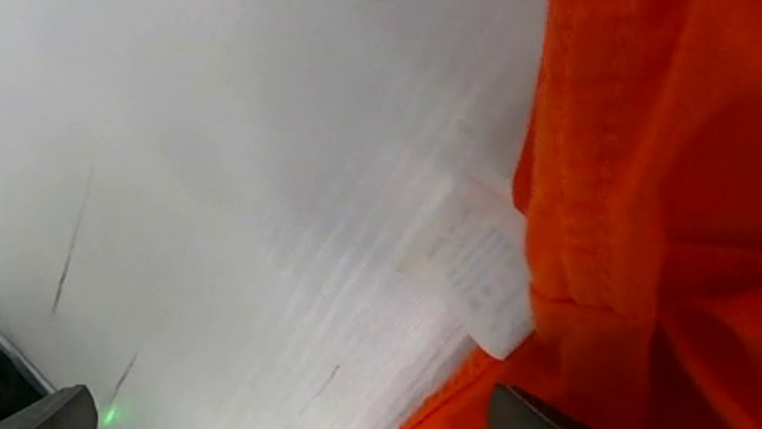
Q1. Guess how far the small white label at <481, 254> is from the lens. Use millimeters.
A1. 165 millimetres.

Q2. Guess how far the orange fabric at <700, 195> is from the lens. Use millimeters.
A2. 119 millimetres.

Q3. The gripper must shift which way to line up with the small white label at <481, 254>, left or right?
A3. Right.

Q4. How should I move, left or right, to get my gripper in line with the orange fabric at <700, 195>?
A4. Right.

